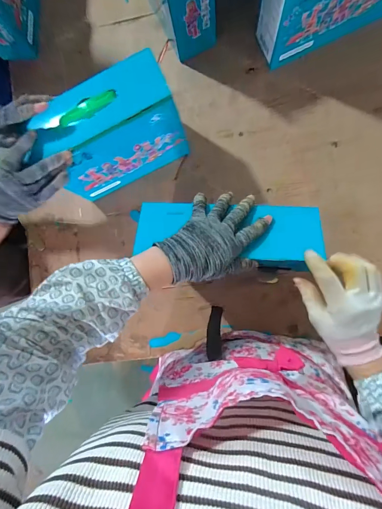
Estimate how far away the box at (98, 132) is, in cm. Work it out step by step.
Endpoints: (26, 162), (170, 90)
Real span ≈ 31.8 cm
Span in the image = √((170 - 26)² + (162 - 90)²) = 161 px
Focal length ≈ 290 px
Distance from the camera = focal length · real span / span in the image = 290 · 31.8 / 161 = 57.3 cm
